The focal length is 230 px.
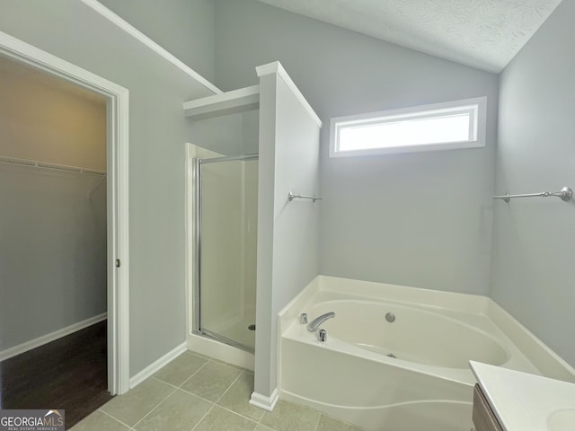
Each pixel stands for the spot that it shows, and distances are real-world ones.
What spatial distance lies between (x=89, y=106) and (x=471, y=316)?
164 inches

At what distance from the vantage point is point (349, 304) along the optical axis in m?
2.10

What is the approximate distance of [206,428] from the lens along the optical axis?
1317mm

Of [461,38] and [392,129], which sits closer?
[461,38]

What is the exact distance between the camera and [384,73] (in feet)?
6.96

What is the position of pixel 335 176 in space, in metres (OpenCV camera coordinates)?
(0.49, -0.40, 2.33)

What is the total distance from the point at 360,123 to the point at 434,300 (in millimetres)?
1793

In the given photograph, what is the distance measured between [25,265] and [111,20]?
2095mm

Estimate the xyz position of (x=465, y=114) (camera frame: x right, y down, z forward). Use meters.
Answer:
(1.52, -0.86, 1.93)

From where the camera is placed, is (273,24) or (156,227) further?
(273,24)

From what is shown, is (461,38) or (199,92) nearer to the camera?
(461,38)

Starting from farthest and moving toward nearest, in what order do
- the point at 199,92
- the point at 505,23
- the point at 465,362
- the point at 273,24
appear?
the point at 273,24 > the point at 199,92 > the point at 465,362 > the point at 505,23

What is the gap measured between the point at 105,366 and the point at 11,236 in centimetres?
134

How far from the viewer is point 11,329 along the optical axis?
1862 mm

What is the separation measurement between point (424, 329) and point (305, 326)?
1.05 meters

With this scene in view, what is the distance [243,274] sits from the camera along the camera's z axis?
2404mm

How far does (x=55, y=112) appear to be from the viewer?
215 centimetres

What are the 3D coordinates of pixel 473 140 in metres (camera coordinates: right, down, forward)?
(1.54, -0.62, 1.89)

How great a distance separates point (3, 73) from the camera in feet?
5.95

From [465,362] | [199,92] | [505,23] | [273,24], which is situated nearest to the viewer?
[505,23]

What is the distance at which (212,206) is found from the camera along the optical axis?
2223mm

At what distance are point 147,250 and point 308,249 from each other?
1317mm

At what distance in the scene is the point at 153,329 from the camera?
1745mm
